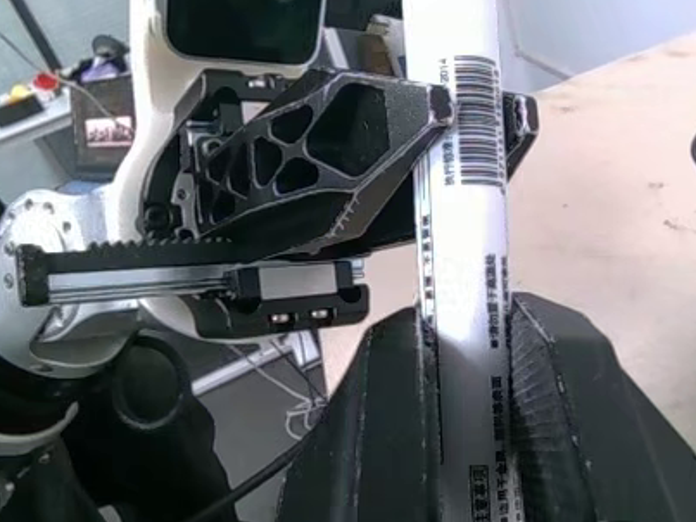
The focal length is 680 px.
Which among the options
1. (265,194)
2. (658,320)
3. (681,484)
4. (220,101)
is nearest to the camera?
(681,484)

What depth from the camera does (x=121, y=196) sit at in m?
0.183

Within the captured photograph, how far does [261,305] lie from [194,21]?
0.069 metres

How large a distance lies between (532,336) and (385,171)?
3.7cm

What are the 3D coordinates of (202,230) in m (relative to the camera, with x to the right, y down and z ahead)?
(-0.032, -0.007, 0.156)

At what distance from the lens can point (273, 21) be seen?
6.77 inches

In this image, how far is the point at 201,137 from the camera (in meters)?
0.166

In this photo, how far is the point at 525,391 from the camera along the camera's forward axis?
80 millimetres

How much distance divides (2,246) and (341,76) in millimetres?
214

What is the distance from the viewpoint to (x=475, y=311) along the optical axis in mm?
90

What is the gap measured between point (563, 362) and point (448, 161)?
3.6 cm

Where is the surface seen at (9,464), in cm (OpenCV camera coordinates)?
(-15.6, 9.4, 32.2)

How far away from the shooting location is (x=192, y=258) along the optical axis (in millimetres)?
145

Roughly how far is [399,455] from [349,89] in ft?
0.203

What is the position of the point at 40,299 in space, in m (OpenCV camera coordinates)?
(-0.058, 0.007, 0.134)

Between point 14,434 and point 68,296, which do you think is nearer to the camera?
point 68,296

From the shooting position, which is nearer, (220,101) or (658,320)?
(220,101)

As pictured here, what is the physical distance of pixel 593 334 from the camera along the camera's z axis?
3.05 inches

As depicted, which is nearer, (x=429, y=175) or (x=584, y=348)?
(x=584, y=348)

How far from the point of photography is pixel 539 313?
8.3cm

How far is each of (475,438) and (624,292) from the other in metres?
0.276

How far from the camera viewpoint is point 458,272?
0.091 meters

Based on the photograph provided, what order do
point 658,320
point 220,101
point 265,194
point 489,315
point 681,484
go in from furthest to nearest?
point 658,320, point 220,101, point 265,194, point 489,315, point 681,484
